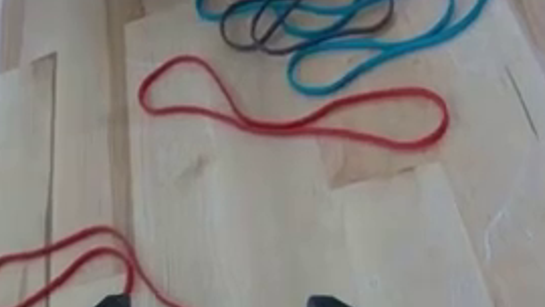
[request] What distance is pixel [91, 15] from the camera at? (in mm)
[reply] Approximately 378 millimetres.
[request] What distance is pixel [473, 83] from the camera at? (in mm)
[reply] Approximately 281 millimetres.
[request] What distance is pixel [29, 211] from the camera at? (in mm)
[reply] Approximately 310 millimetres.
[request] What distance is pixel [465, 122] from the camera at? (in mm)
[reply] Approximately 272 millimetres.
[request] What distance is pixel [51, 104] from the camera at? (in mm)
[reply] Approximately 347 millimetres.
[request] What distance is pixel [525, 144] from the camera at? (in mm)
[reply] Approximately 260 millimetres.
